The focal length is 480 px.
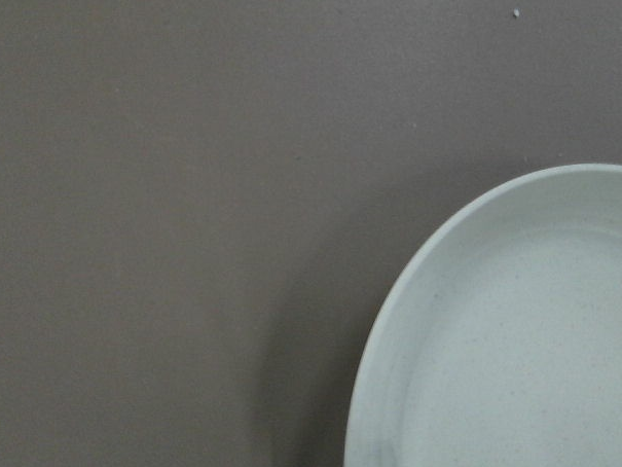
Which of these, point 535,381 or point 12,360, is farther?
point 535,381

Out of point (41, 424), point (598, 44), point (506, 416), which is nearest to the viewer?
point (41, 424)

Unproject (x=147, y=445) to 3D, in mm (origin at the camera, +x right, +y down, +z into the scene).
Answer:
(-53, 69, 155)

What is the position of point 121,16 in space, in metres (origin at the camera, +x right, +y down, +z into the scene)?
(-0.070, -0.080, 0.179)

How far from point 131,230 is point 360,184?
85mm

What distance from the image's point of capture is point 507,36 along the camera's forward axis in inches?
8.17

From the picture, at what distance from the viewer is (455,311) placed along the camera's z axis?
0.175m

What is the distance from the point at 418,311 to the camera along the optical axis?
0.167 meters

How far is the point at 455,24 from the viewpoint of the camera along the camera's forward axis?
0.669ft

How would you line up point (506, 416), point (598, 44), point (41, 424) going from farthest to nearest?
point (598, 44) → point (506, 416) → point (41, 424)

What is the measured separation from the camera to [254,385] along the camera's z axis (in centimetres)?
16.4

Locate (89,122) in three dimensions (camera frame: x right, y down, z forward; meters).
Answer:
(-0.078, -0.039, 0.170)

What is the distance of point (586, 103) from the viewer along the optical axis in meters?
0.209

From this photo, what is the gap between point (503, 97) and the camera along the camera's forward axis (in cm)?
20.2

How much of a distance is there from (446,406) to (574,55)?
16.3 cm

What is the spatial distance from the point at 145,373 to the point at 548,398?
0.145 meters

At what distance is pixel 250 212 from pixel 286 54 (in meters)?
0.065

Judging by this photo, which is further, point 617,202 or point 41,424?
point 617,202

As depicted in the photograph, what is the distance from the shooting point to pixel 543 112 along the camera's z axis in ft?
0.669

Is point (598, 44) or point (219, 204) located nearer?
point (219, 204)

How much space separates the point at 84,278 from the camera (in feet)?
0.527

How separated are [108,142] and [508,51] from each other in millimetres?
167

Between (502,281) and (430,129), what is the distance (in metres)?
0.066
